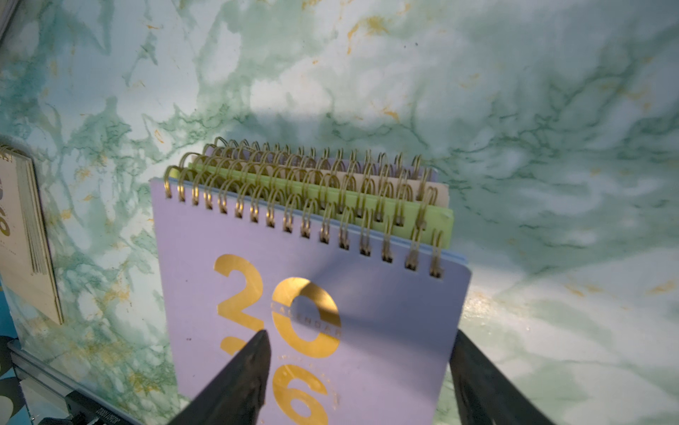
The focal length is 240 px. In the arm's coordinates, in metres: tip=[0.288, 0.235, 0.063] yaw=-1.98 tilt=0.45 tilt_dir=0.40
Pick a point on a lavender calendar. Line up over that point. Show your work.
Lavender calendar: at (385, 301)
Going straight down, the gripper lands at: (354, 341)
Gap right in the picture ≈ 0.012 m
Gap up in the picture ≈ 0.019 m
Picture right, in the arm's axes = (cos(yaw), sin(yaw)) = (cos(-1.98), sin(-1.98)) = (-0.398, -0.917)
Picture up, in the arm's axes = (-sin(yaw), cos(yaw)) = (0.917, -0.398)
Move = gap right * picture right + gap up * picture up = 0.012 * (-0.398, -0.917) + 0.019 * (0.917, -0.398) = (0.013, -0.019) m
Target = tip + move = (0.288, 0.235) + (0.013, -0.019) = (0.301, 0.216) m
Length of the move = sqrt(0.013^2 + (-0.019)^2) = 0.023 m
Already lined up (within 0.02 m)? 0.023 >= 0.02, so no
